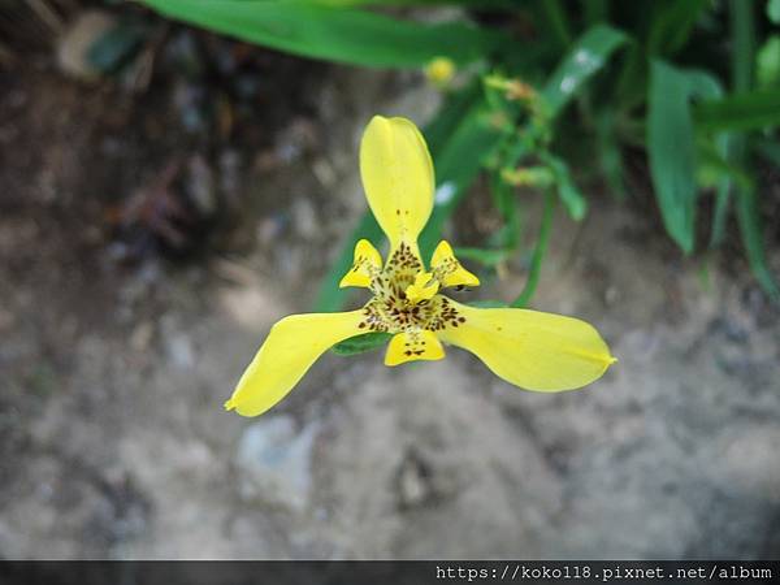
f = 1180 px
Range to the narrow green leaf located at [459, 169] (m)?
0.33 m

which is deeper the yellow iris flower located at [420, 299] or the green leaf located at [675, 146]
the green leaf

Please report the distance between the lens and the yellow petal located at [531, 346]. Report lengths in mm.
250 mm

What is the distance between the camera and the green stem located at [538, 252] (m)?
0.32 m

